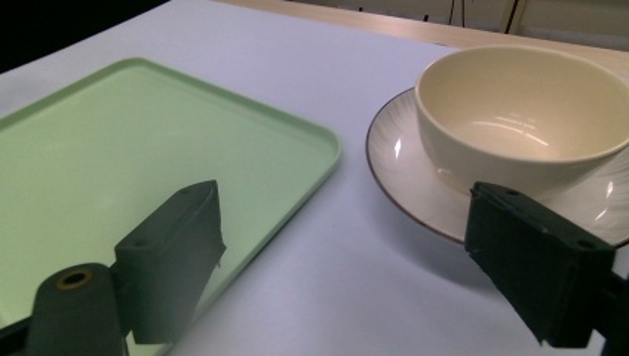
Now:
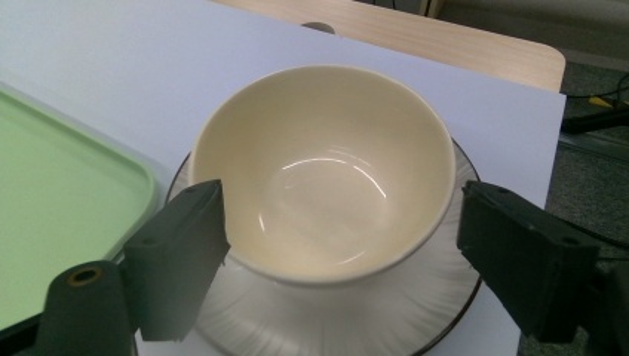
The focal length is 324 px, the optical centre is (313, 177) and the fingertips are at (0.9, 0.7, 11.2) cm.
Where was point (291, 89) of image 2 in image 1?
[470, 65]
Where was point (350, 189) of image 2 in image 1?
[513, 146]
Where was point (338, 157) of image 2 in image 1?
[501, 123]
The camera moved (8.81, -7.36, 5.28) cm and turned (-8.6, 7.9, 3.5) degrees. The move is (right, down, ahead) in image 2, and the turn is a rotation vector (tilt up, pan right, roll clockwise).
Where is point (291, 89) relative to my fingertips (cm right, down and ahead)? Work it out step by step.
Same point in image 1: (470, 65)
Lens distortion: small
Without the rotation = (470, 65) rotated by (8.6, -7.9, -3.5) degrees = (418, 7)
Parallax in x = 418 − 291 = 127 px
Pixels from centre = 418 − 313 = 105 px
Depth = (focal length × move right − pixels from centre × move ahead) ÷ parallax = (324 × 8.81 − 105 × 5.28) ÷ 127 = (2854.44 − 554.4) ÷ 127 = 2300.04 ÷ 127 = 18.1 cm
Right of the camera = (x − centre x) × depth ÷ focal length = (291 − 313) × 18.1 ÷ 324 = -1.2 cm
Down from the camera = (y − centre y) × depth ÷ focal length = (89 − 177) × 18.1 ÷ 324 = -4.9 cm
From the fingertips = (right, down, depth) − fingertips = (-1.2, -4.9, 18.1) − (0.9, 0.7, 11.2) = (-2.1, -5.6, 6.9) cm
Is that point where the fingertips would close? no
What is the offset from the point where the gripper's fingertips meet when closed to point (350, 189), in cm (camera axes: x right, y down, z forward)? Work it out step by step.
Same point in image 1: (513, 146)
Lens distortion: small
Without the rotation = (513, 146) rotated by (8.6, -7.9, -3.5) degrees = (457, 89)
Parallax in x = 457 − 350 = 107 px
Pixels from centre = 457 − 313 = 144 px
Depth = (focal length × move right − pixels from centre × move ahead) ÷ parallax = (324 × 8.81 − 144 × 5.28) ÷ 107 = (2854.44 − 760.32) ÷ 107 = 2094.12 ÷ 107 = 19.6 cm
Right of the camera = (x − centre x) × depth ÷ focal length = (350 − 313) × 19.6 ÷ 324 = 2.2 cm
Down from the camera = (y − centre y) × depth ÷ focal length = (189 − 177) × 19.6 ÷ 324 = 0.7 cm
From the fingertips = (right, down, depth) − fingertips = (2.2, 0.7, 19.6) − (0.9, 0.7, 11.2) = (1.3, 0.0, 8.4) cm
Is that point where the fingertips would close? no
